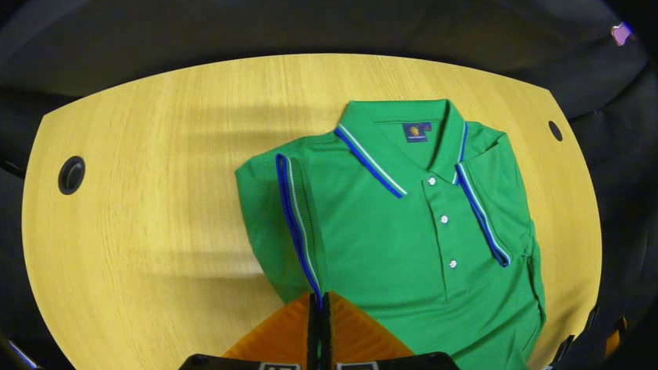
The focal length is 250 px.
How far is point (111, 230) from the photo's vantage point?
18.5cm

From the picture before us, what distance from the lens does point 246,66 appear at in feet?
0.897

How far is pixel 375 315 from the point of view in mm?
201

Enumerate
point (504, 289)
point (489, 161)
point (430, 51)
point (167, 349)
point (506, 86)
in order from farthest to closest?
point (506, 86) > point (430, 51) > point (489, 161) > point (504, 289) > point (167, 349)

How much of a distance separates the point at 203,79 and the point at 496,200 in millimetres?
401

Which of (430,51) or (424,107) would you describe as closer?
(424,107)

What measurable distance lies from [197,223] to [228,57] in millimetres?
244

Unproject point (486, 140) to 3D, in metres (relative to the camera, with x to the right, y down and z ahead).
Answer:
(0.220, -0.072, 0.293)

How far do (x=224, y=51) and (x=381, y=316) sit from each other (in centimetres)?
38.9

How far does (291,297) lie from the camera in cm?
19.4

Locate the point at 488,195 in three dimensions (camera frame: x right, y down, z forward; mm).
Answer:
(195, 12, 261)

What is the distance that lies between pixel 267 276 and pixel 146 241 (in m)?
0.128

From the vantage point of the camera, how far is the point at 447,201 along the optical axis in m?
0.252

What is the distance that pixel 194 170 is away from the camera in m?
0.223

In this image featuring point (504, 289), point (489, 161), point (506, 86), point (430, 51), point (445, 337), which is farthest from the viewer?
point (506, 86)

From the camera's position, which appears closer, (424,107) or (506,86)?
(424,107)

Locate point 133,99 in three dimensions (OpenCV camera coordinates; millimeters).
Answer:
(-255, -132, 235)

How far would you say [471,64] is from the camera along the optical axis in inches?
13.54

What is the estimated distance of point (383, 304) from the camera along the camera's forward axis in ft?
0.674

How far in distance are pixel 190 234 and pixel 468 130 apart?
0.354 m

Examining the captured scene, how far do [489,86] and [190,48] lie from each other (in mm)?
474

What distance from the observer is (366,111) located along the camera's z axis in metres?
0.266
